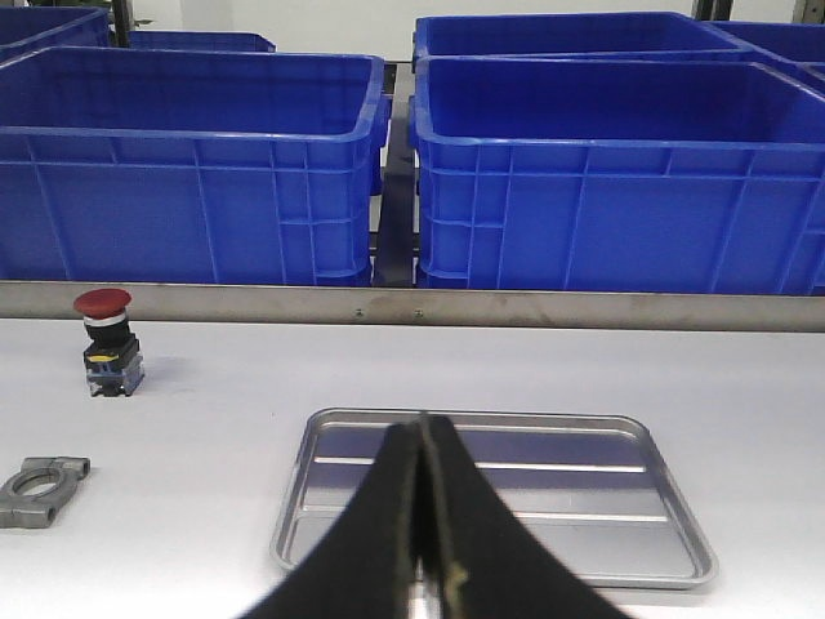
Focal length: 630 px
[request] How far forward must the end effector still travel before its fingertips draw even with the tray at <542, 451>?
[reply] 25.5 centimetres
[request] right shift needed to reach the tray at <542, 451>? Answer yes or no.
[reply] yes
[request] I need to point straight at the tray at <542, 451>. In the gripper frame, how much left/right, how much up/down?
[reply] right 8.5 centimetres, then down 17.2 centimetres
